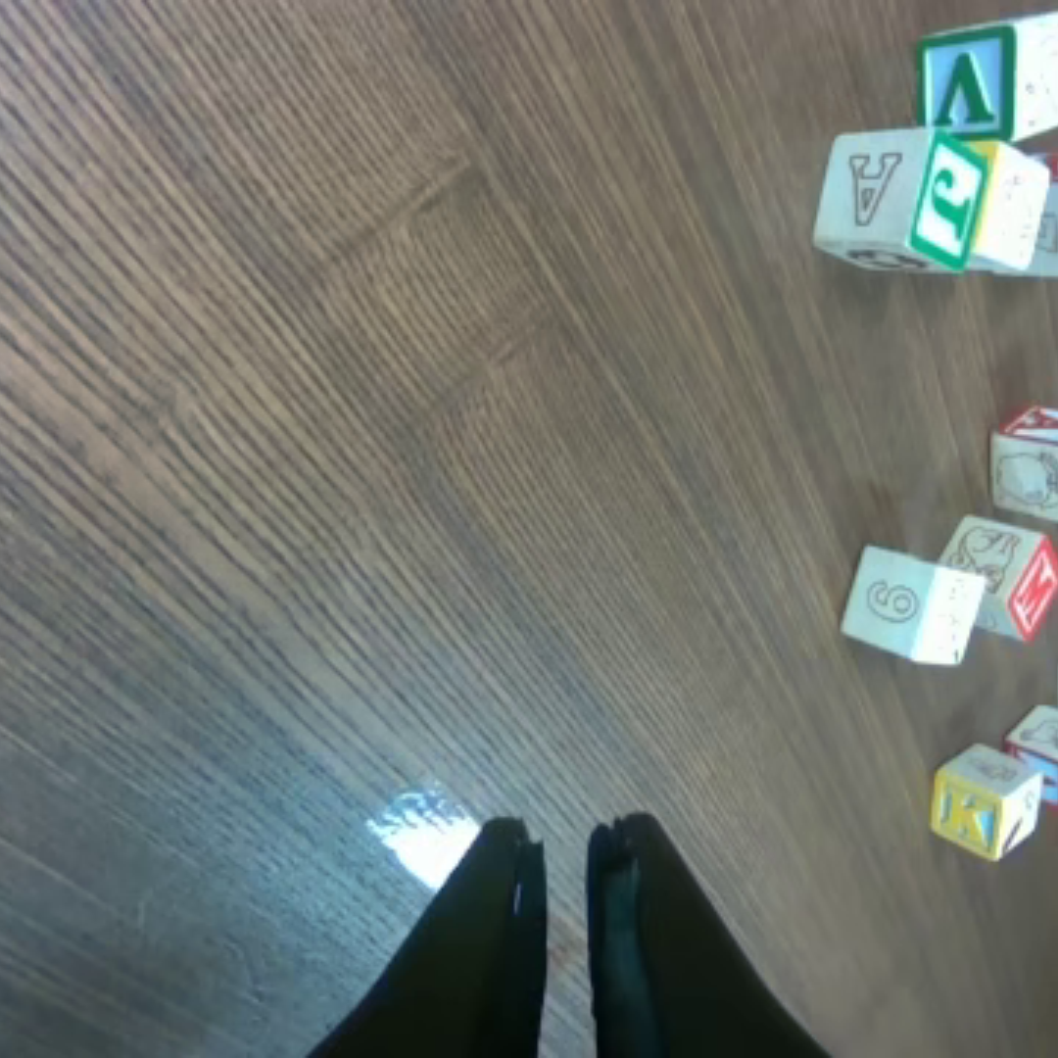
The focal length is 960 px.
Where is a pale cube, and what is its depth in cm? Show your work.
Location: (983, 812)
Opposite edges: (934, 776), (1032, 825)
Size in the image = sqrt((1032 - 934)^2 + (825 - 776)^2) = 110 px
True size: about 4.1 cm
Distance = focal length * true size / size in the image = 960 * 4.1 / 110 = 35.8 cm
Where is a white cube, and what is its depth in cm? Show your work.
Location: (912, 603)
Opposite edges: (850, 591), (972, 625)
Size in the image = sqrt((972 - 850)^2 + (625 - 591)^2) = 127 px
True size: about 3.8 cm
Distance = focal length * true size / size in the image = 960 * 3.8 / 127 = 28.7 cm
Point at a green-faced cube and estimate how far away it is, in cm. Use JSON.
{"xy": [997, 69], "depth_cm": 25.3}
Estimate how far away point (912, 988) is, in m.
0.418
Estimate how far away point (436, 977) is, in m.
0.063
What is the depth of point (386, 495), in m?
0.195
